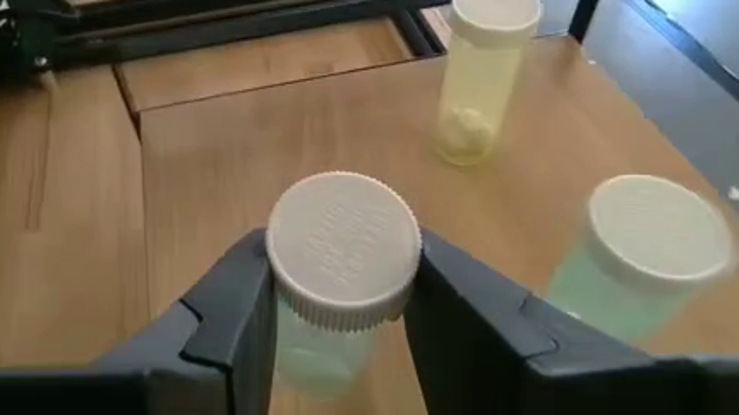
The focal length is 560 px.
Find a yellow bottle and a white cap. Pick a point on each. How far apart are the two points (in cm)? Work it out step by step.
Yellow bottle: at (484, 78), depth ≈ 18.0 cm
White cap: at (343, 244), depth ≈ 9.4 cm
Gap across the image ≈ 6.7 cm
Depth gap = 18.0 − 9.4 = 8.6 cm
Total distance = √(gap across the image² + depth gap²) = √(6.7² + 8.6²) = 10.9 cm
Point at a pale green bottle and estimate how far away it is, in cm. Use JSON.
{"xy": [640, 258], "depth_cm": 11.1}
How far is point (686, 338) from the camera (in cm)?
15.8
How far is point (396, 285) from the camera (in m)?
0.09
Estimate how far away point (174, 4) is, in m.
0.52
